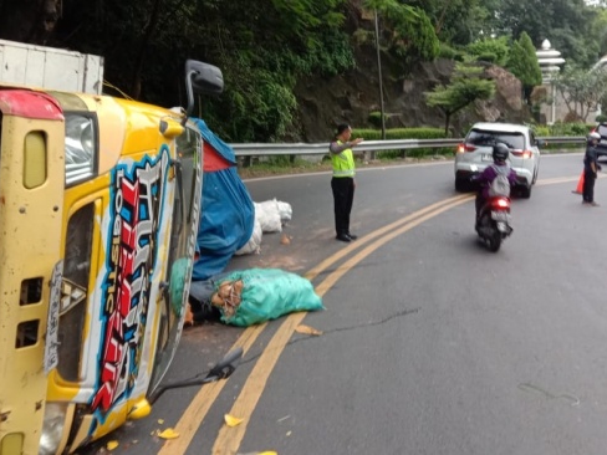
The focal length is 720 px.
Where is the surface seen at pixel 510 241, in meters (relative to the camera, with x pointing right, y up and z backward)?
(3.25, -0.22, -11.20)

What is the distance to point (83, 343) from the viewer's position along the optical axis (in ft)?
10.8

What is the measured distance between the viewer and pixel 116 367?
11.7ft

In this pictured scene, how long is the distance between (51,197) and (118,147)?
551mm

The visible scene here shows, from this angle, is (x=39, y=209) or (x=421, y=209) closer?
(x=39, y=209)

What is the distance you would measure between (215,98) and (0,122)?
1718 cm

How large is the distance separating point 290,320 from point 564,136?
109 ft

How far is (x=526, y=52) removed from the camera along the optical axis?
1794 inches

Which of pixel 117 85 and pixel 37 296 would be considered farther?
pixel 117 85

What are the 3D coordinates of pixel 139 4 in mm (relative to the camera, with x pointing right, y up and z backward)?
(-3832, 5233, -16856)

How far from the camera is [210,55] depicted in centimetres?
1857

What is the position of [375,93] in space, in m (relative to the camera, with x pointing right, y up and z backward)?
(3.43, 6.41, -34.33)

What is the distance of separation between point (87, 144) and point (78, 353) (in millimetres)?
952

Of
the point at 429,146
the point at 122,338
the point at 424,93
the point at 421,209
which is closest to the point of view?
the point at 122,338

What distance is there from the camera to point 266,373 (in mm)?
5321

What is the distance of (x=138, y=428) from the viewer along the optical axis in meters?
4.28

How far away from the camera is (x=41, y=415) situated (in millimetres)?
3068

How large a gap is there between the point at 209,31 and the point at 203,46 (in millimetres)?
667

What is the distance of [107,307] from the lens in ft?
11.1

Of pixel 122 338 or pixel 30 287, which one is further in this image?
pixel 122 338

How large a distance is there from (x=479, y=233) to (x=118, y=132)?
25.6 feet

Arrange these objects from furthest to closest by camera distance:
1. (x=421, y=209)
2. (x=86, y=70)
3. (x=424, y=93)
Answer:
(x=424, y=93)
(x=421, y=209)
(x=86, y=70)

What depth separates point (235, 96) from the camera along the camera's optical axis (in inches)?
752
